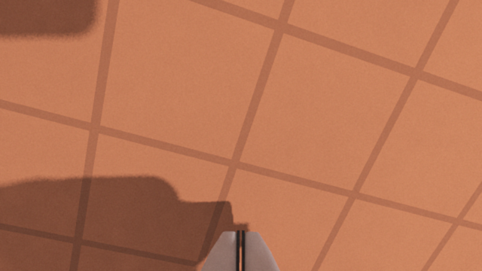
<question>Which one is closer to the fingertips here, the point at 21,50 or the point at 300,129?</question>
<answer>point at 300,129</answer>
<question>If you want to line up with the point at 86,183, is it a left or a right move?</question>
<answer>left</answer>
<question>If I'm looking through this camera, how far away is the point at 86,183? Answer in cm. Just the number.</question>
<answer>10.7</answer>
